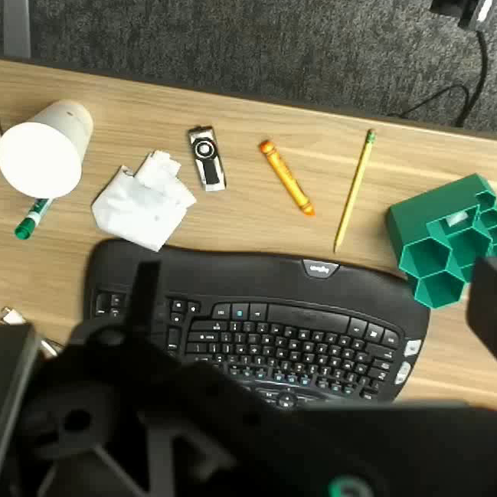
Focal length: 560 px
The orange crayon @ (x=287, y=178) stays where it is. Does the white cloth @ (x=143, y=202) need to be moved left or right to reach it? right
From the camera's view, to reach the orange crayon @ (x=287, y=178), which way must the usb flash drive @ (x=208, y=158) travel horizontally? right
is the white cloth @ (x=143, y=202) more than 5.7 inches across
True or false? false
